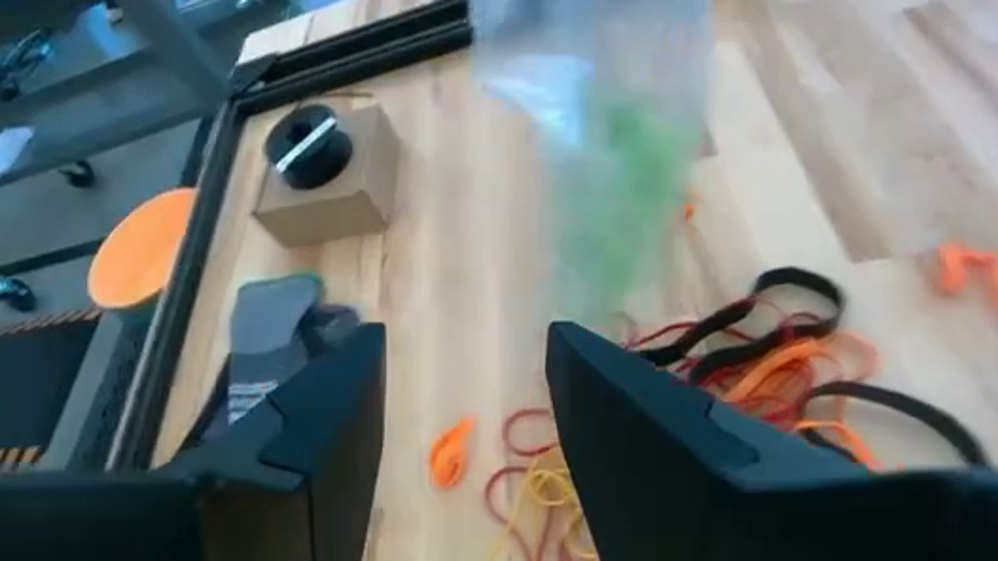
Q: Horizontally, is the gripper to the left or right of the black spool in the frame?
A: right
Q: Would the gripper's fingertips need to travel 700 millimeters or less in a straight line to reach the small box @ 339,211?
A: Yes.
